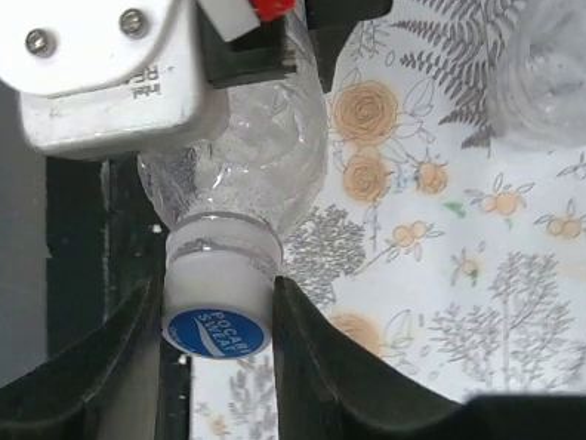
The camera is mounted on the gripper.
**Question:** What depth would a depth sensor at the camera report for the spot at (583, 412)?
**Answer:** roughly 3.6 centimetres

**Question:** Tell me the distance between the camera and the spot at (148, 245).
**Answer:** roughly 41.3 centimetres

**Question:** Range to the spot at (412, 3)?
**Answer:** roughly 36.1 centimetres

**Question:** Tell me the distance between the camera and the spot at (487, 200).
**Answer:** roughly 35.5 centimetres

